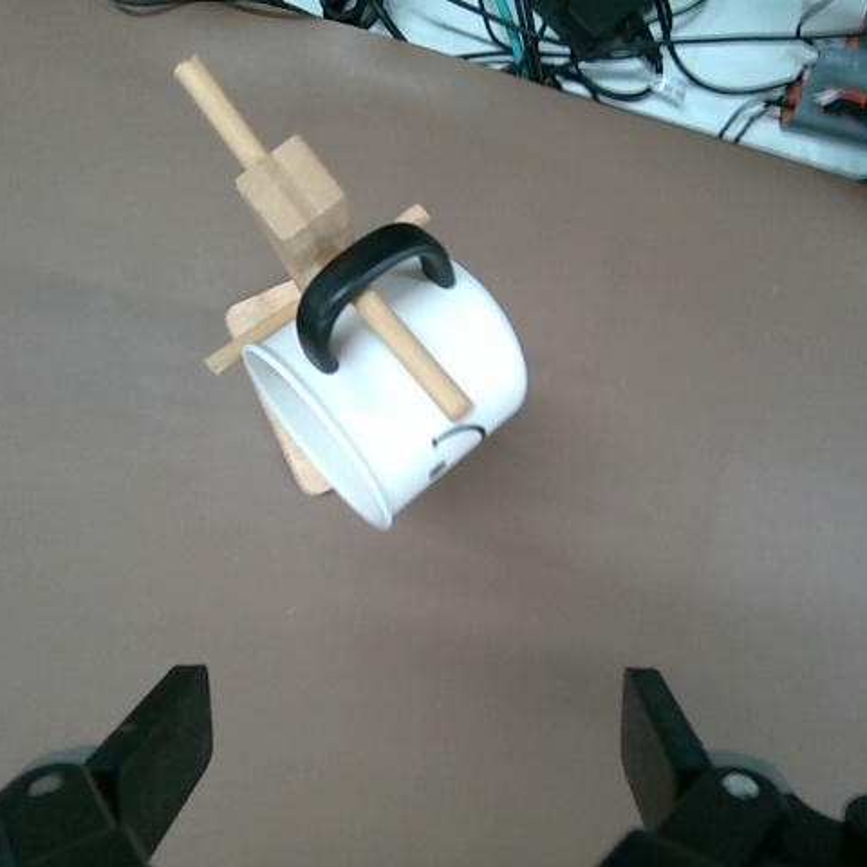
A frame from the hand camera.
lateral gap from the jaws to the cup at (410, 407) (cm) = 0.9 to the left
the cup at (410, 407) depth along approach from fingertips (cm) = 10.6
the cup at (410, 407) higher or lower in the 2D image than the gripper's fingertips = higher
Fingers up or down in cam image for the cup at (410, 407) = up
